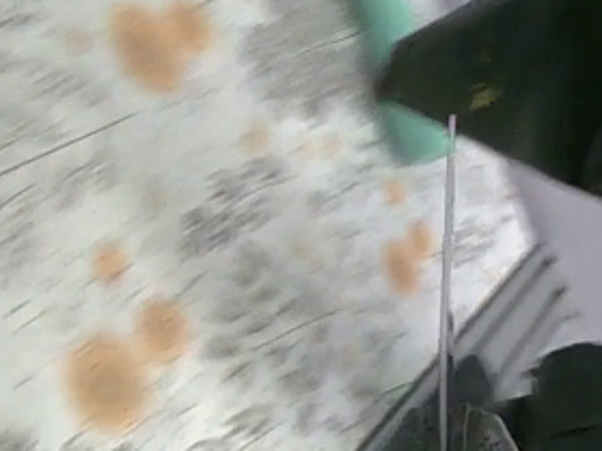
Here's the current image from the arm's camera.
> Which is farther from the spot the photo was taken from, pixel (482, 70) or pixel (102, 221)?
Pixel (102, 221)
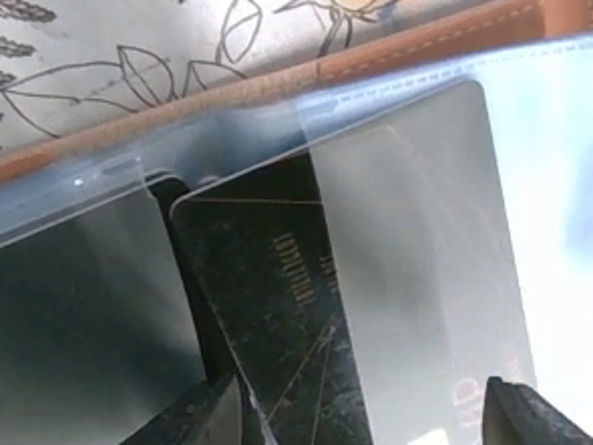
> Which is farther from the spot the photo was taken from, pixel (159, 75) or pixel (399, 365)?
Pixel (399, 365)
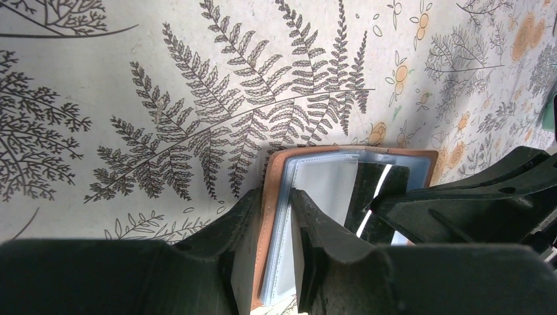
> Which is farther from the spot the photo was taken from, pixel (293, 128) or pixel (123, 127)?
Pixel (293, 128)
